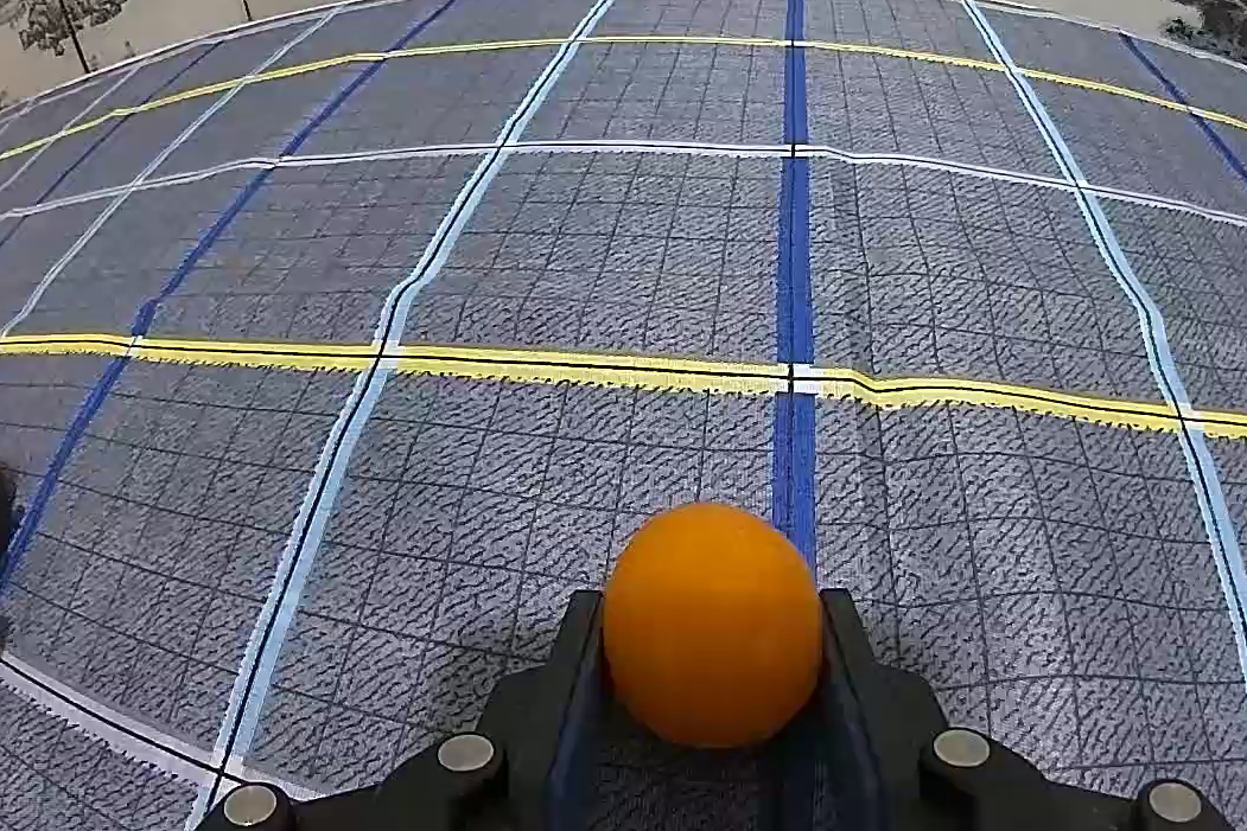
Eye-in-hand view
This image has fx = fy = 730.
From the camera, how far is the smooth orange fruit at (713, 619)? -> 0.096 metres.
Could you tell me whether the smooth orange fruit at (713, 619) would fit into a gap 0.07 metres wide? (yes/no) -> Yes.
